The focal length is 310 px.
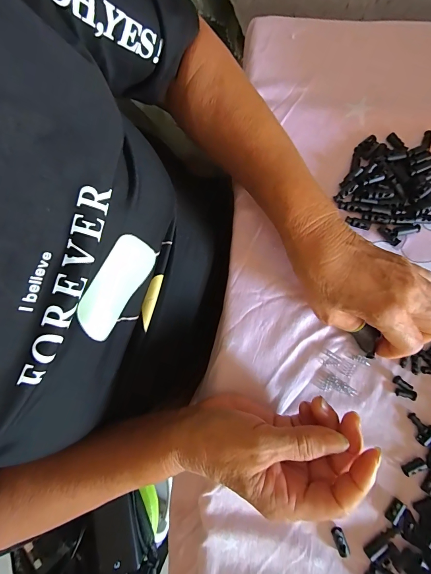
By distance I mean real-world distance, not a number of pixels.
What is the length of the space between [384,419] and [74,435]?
0.266m

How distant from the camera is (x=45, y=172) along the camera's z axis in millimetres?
179

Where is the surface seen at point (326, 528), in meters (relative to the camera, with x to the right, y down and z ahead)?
(0.093, 0.203, 0.263)

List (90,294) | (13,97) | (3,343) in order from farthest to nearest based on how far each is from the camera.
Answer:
1. (90,294)
2. (3,343)
3. (13,97)

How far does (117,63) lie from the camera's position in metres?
0.233

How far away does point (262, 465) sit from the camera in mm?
208

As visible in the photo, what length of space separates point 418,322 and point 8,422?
0.981 ft

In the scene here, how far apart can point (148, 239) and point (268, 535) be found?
0.260 meters

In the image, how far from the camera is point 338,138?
338 mm

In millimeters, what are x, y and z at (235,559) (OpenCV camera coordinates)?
(16, 222, 255)

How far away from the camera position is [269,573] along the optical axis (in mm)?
254

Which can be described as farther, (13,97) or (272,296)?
(272,296)

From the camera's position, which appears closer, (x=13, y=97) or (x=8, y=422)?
(x=13, y=97)

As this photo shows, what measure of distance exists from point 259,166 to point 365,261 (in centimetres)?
11.3

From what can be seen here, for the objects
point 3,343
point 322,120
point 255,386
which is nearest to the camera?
point 3,343

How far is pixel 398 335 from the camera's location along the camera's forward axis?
9.27 inches

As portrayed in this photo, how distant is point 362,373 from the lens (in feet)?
0.943

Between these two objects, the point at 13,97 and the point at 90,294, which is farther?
the point at 90,294

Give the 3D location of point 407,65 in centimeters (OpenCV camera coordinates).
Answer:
(21.4, -24.7, 35.0)

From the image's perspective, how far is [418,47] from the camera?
1.179 feet

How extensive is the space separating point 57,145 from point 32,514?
29.3 cm

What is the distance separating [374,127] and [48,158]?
0.326 metres

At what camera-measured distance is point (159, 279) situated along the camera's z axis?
0.270 meters
